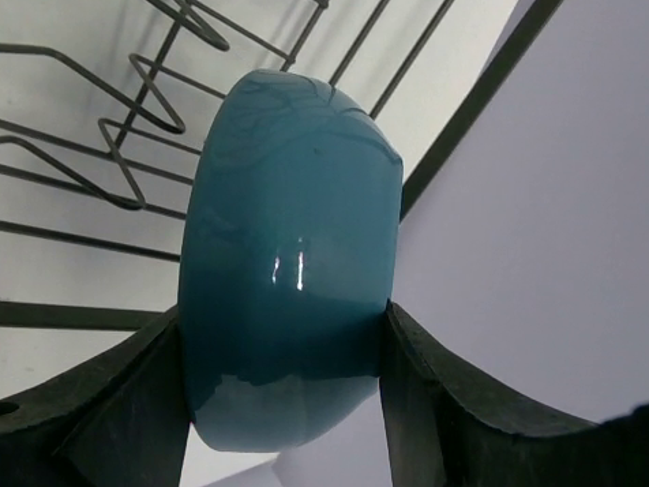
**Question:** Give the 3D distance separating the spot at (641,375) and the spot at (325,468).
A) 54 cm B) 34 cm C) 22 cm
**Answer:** B)

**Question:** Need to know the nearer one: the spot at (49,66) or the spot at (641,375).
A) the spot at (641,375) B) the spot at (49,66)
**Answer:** B)

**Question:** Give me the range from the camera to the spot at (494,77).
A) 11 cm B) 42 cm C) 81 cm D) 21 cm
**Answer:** D)

